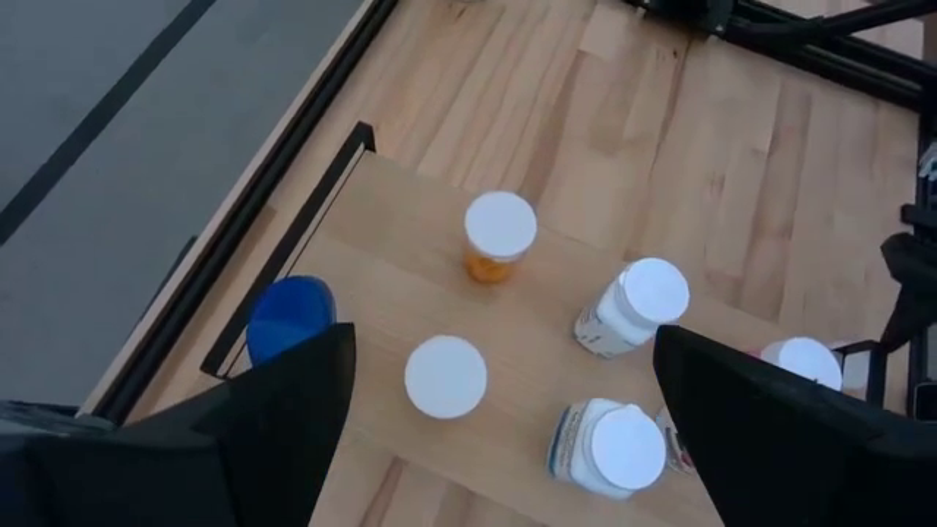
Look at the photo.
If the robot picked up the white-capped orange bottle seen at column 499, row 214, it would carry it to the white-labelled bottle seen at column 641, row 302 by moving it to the right in the frame.
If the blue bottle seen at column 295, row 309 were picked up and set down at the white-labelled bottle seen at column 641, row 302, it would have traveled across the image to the right.
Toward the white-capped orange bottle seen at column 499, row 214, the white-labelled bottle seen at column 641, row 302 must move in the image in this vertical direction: up.
